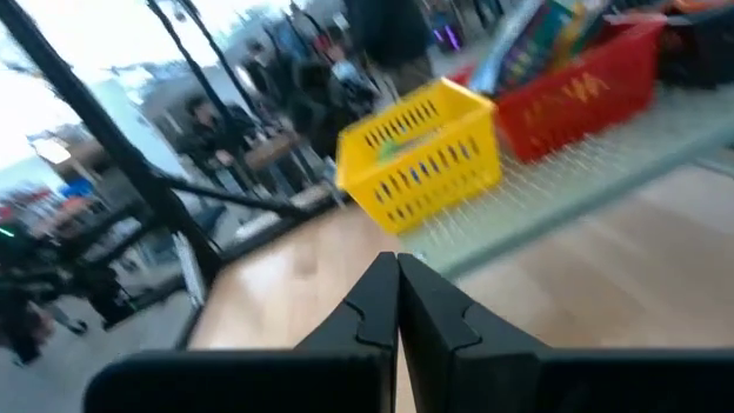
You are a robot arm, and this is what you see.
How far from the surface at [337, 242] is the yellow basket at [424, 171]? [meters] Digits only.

0.407

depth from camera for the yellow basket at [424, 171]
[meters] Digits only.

0.255

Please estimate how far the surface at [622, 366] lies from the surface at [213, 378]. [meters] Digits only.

0.036

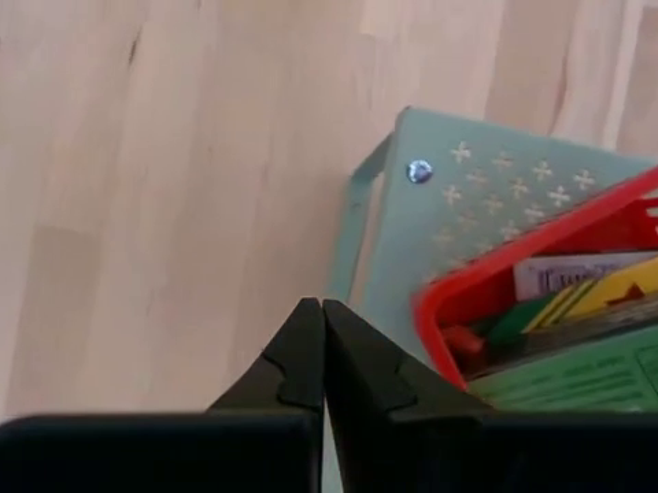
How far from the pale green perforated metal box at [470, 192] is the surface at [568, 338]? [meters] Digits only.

0.059

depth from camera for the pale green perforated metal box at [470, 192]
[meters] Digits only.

0.169

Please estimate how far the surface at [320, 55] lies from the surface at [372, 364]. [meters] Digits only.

0.265

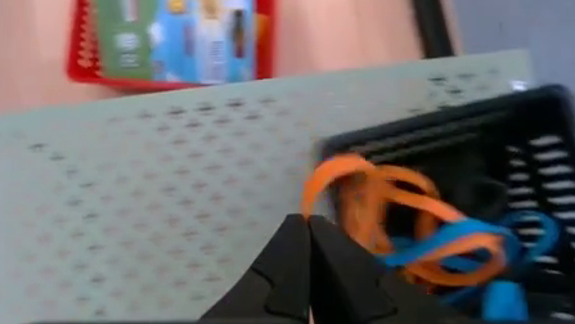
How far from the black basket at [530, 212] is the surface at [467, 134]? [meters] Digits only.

0.049

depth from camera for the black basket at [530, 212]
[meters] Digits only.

0.198

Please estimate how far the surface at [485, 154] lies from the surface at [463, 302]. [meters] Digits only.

0.071

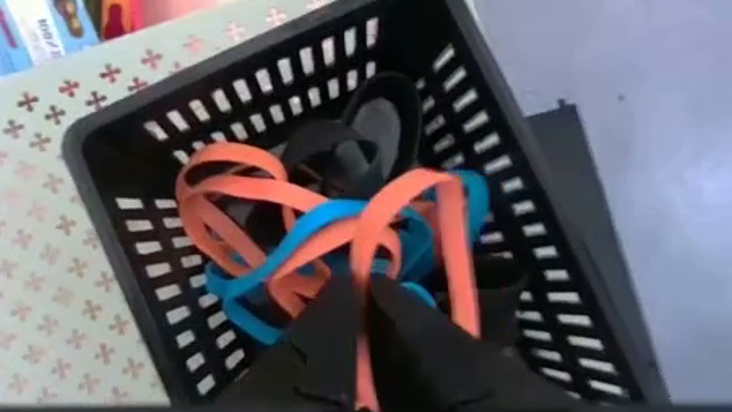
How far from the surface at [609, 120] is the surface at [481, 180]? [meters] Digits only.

1.256

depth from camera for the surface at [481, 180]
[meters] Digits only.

0.157

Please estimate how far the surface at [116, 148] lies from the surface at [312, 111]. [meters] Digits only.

0.063

